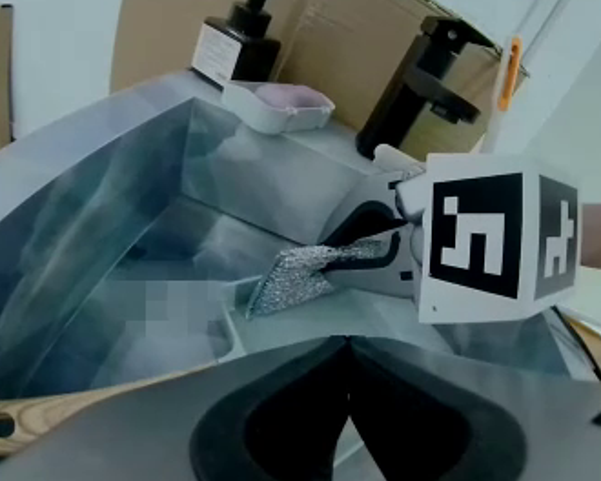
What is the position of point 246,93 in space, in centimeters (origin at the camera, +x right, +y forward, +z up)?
(-5.4, 23.9, 13.7)

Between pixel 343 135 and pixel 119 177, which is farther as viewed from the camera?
pixel 343 135

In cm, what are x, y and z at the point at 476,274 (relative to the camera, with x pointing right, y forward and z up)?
(7.7, 10.7, -1.7)

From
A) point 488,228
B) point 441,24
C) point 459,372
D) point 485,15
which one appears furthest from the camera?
point 485,15

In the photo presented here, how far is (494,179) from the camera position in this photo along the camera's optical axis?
9.6cm

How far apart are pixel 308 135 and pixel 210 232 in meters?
0.159

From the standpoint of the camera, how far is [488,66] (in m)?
0.273

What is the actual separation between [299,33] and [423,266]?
340mm

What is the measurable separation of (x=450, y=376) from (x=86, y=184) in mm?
219

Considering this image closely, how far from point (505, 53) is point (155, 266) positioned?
0.492m

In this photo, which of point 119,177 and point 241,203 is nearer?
point 119,177

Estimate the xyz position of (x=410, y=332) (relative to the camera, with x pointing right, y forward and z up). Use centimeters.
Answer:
(11.6, 28.0, -10.2)

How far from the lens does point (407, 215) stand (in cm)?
14.9

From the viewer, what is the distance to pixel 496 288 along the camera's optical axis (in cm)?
9.7

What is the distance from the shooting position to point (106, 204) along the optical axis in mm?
195

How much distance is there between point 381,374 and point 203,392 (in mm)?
54

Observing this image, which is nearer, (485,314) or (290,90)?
(485,314)

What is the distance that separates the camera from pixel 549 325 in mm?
210

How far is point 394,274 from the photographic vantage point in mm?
192

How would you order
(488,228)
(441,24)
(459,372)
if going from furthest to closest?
(441,24) > (488,228) > (459,372)

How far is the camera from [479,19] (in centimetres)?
25.6

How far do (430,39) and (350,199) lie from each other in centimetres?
18.2

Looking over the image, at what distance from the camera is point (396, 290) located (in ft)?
0.630
